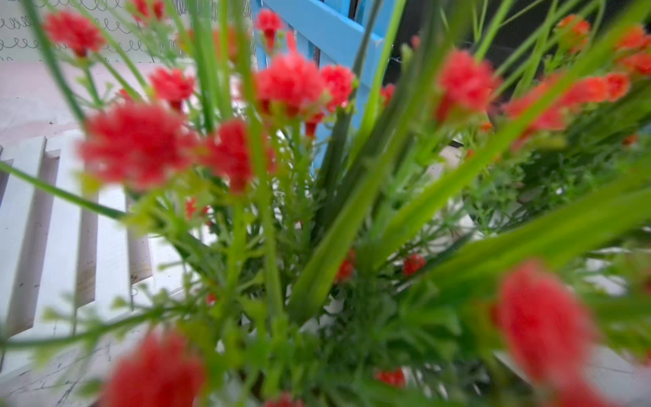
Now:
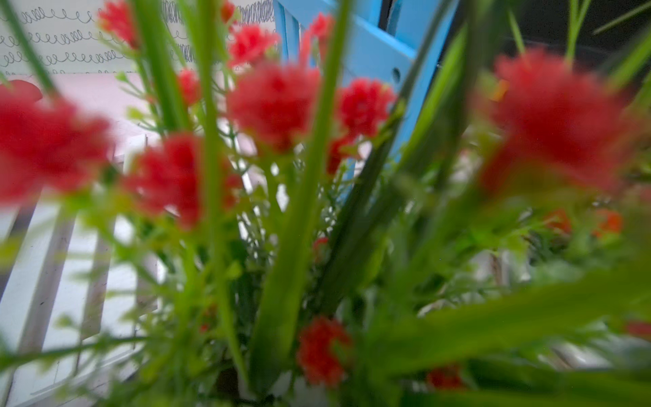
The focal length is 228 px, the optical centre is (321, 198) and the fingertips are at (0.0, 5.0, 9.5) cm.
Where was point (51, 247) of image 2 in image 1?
[28, 231]
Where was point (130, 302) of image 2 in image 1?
[125, 277]
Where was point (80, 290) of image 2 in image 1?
[67, 269]
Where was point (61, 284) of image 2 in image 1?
[45, 265]
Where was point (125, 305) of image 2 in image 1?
[120, 279]
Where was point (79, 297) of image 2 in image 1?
[67, 276]
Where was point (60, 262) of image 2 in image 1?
[40, 245]
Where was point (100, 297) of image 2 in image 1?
[87, 274]
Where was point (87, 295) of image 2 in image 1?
[76, 273]
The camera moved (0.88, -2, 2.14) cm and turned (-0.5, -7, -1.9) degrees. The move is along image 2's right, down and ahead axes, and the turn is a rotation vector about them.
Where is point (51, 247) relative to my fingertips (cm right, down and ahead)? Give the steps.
In image 1: (28, 231)
Lens distortion: small
Without the rotation = (28, 231) rotated by (0.5, 7, 1.9) degrees = (92, 217)
Disparity in x = 92 - 51 = 41 px
Pixels from centre = 92 - 321 = -229 px
Depth = (focal length * move right - pixels from centre * move ahead) / disparity = (228 * 0.88 - (-229) * 2.14) / 41 = (200.64 - (-490.06)) / 41 = 690.7 / 41 = 16.8 cm
Right of the camera ~ -20.0 cm
Down from the camera ~ 3.4 cm
Offset = (right, down, depth) - fingertips = (-20.0, 3.4, 16.8) - (0.0, 5.0, 9.5) = (-20.0, -1.6, 7.3) cm
Between the fingers? no
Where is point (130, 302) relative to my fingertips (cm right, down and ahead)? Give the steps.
In image 1: (125, 277)
Lens distortion: small
Without the rotation = (125, 277) rotated by (0.5, 7, 1.9) degrees = (167, 262)
Disparity in y = 262 - 302 = -40 px
Pixels from centre = 262 - 198 = 64 px
Depth = (focal length * move down - pixels from centre * move ahead) / disparity = (228 * (-2) - 64 * 2.14) / (-40) = (-456 - 136.96) / (-40) = -592.96 / (-40) = 14.8 cm
Right of the camera ~ -12.4 cm
Down from the camera ~ 6.4 cm
Offset = (right, down, depth) - fingertips = (-12.4, 6.4, 14.8) - (0.0, 5.0, 9.5) = (-12.4, 1.4, 5.3) cm
Between the fingers? no
